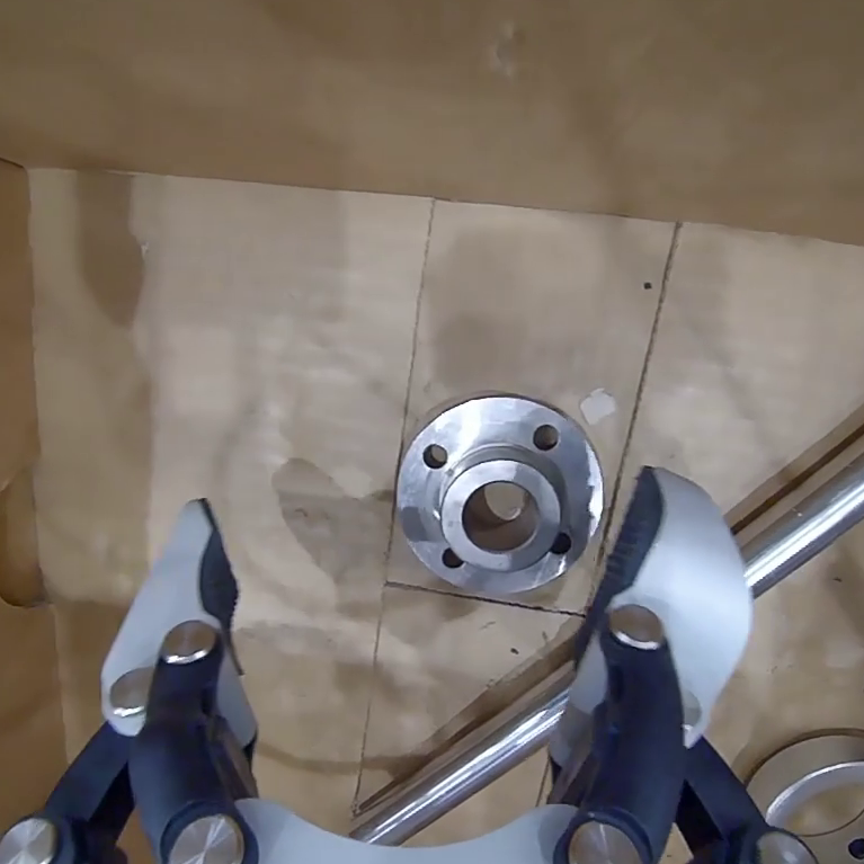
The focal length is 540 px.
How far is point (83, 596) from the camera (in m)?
0.18
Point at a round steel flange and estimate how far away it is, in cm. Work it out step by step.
Position in the image: (501, 488)
Edges: (397, 495), (603, 495)
Size in the image = 603 - 397 = 206 px
True size ≈ 5.9 cm
Distance = focal length × true size / size in the image = 540 × 5.9 / 206 = 15.5 cm
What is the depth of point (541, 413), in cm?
14.7
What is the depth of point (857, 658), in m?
0.15
